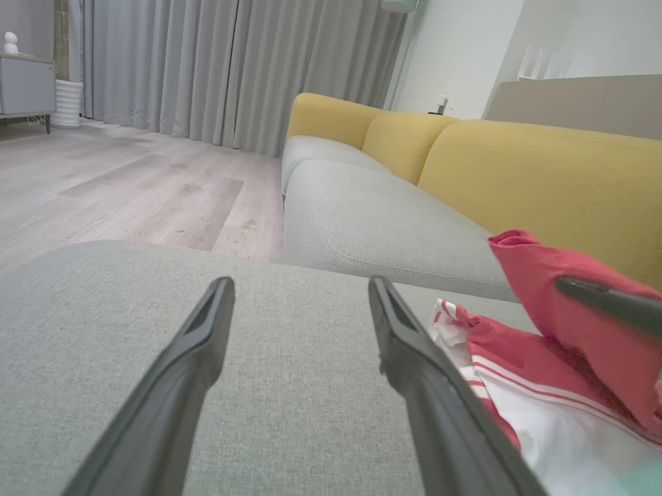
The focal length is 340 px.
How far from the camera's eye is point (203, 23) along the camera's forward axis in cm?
300.1

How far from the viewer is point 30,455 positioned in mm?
146

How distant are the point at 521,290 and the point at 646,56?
160.8 cm

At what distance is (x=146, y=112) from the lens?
10.444 feet

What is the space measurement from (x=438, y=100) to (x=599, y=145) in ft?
5.53

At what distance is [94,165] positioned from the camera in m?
1.80

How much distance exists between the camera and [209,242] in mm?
1258

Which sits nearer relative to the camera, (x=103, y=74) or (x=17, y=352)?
(x=17, y=352)

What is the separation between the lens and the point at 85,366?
0.666 feet

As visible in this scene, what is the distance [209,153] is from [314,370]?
117.45 inches

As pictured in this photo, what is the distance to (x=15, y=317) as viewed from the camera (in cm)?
23.1

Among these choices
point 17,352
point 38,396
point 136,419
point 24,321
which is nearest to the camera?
point 136,419

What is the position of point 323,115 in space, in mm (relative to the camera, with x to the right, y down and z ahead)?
(-69, -1036, 2674)

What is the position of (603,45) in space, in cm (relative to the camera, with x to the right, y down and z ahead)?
(114.5, -85.2, 148.8)

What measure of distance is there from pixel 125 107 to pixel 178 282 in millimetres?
3654

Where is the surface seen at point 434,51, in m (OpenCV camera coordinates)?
(0.740, -1.418, 2.526)

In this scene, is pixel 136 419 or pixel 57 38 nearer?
pixel 136 419

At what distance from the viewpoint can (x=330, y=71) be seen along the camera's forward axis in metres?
3.34

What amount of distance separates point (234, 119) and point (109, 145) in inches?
51.73

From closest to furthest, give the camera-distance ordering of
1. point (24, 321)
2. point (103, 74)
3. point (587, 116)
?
point (24, 321) < point (587, 116) < point (103, 74)

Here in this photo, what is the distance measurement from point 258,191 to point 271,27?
6.433 ft

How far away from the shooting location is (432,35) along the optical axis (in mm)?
2637
